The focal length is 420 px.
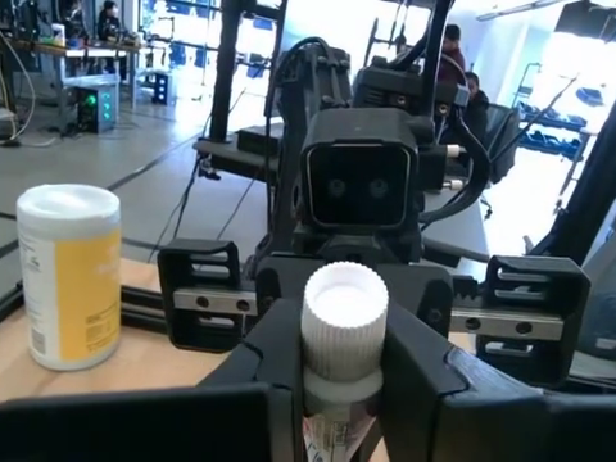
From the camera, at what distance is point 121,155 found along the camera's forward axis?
4073 mm

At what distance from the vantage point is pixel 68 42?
14.405 ft

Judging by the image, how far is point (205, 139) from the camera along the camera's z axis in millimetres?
1146

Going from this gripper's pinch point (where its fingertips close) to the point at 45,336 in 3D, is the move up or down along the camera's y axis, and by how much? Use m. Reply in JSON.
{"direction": "down", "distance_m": 0.107}

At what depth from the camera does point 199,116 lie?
537.0 cm

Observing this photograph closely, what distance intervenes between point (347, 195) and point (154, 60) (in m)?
5.740

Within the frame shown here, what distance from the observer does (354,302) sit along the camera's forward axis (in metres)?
0.078

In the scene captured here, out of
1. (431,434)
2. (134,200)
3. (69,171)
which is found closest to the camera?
(431,434)

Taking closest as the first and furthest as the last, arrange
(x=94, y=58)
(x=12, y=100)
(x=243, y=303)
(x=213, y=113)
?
1. (x=243, y=303)
2. (x=213, y=113)
3. (x=12, y=100)
4. (x=94, y=58)

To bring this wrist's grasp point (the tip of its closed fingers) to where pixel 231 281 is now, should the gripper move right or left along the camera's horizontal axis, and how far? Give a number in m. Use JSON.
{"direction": "left", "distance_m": 0.045}

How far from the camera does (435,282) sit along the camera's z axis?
0.529 feet

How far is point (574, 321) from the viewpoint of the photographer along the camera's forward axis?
16.9 cm

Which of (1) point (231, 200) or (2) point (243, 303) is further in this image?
(1) point (231, 200)

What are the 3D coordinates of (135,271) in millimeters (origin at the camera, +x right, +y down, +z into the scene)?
(-309, 72, 733)

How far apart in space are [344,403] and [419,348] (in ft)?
0.069

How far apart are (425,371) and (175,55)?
577.1 centimetres

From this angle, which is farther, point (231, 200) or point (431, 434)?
point (231, 200)

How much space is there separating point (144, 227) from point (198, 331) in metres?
2.814

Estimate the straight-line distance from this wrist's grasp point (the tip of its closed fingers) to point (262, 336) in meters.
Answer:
0.034

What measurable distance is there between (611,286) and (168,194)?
3010mm

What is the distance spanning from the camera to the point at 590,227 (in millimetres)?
503

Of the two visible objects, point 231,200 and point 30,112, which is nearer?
point 231,200

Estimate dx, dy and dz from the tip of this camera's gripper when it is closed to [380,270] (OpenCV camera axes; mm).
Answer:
(21, -5, 56)

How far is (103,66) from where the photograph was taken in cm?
487.0

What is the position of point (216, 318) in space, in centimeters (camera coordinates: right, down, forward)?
(-4.8, 4.5, 21.3)

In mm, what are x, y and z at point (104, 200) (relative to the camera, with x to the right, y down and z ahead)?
(-243, -36, 488)

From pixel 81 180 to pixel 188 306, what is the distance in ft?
12.071
